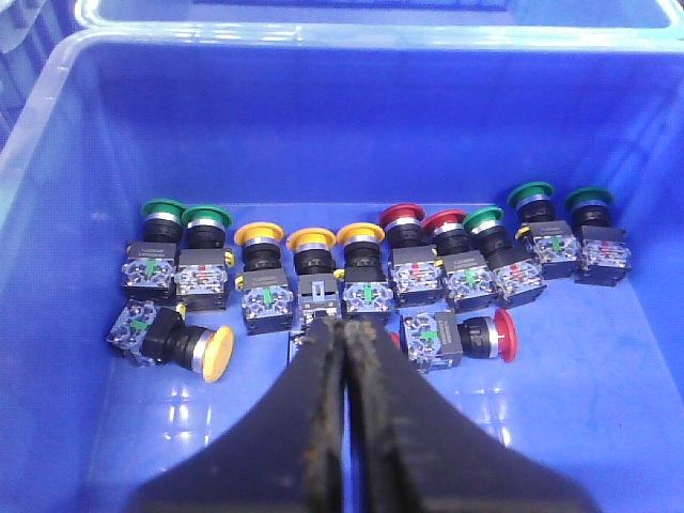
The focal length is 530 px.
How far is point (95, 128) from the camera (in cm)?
33.6
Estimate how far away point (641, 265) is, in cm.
41.4
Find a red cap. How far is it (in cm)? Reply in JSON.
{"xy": [504, 325], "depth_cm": 36.8}
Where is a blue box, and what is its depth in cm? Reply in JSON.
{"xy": [324, 128], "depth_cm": 38.2}
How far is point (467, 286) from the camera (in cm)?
38.9
